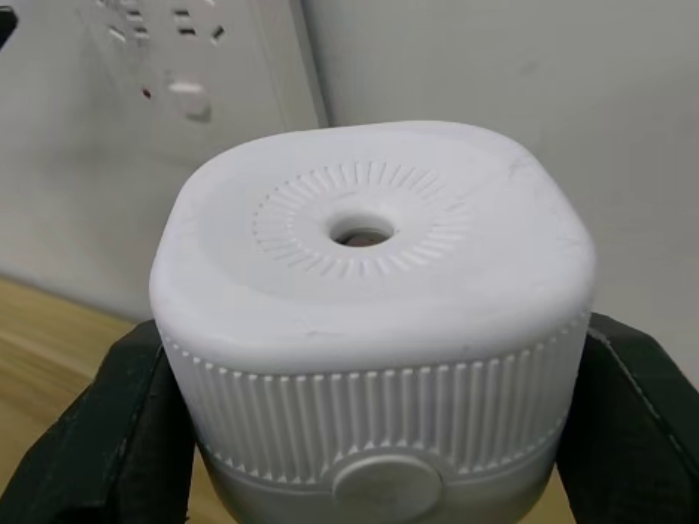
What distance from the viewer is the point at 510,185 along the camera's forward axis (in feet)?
0.270

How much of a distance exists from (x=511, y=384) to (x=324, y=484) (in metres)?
0.025

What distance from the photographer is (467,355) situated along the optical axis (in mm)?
61

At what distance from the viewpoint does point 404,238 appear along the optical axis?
76 mm

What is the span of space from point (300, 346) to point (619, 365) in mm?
41

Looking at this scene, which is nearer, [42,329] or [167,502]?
[167,502]

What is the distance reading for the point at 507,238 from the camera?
2.84 inches

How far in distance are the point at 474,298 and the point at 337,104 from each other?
18.1cm

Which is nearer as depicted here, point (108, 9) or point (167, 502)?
point (167, 502)

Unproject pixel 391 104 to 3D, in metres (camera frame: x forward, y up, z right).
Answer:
(0.219, 0.059, 0.015)

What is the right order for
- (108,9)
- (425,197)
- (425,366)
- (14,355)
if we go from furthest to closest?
1. (14,355)
2. (108,9)
3. (425,197)
4. (425,366)

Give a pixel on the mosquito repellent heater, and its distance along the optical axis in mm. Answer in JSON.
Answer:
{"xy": [368, 352], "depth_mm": 60}

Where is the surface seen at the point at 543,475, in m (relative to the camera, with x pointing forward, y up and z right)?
(0.078, -0.028, 0.026)

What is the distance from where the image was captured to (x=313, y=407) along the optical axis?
0.063 meters

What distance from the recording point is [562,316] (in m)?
0.064

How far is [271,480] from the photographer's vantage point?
2.79 inches

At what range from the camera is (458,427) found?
6.6 cm

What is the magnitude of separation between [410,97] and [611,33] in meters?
0.070
